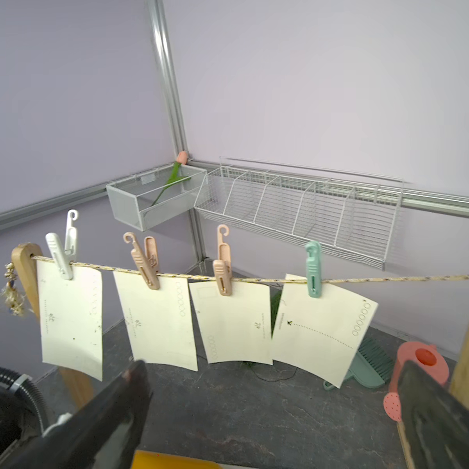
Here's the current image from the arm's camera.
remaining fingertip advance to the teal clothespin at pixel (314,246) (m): 0.159
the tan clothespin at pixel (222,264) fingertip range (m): 0.176
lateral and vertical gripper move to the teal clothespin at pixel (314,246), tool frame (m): right 0.040 / down 0.041
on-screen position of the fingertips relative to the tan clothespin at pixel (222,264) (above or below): below
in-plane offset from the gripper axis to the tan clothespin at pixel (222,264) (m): left 0.050 / down 0.060
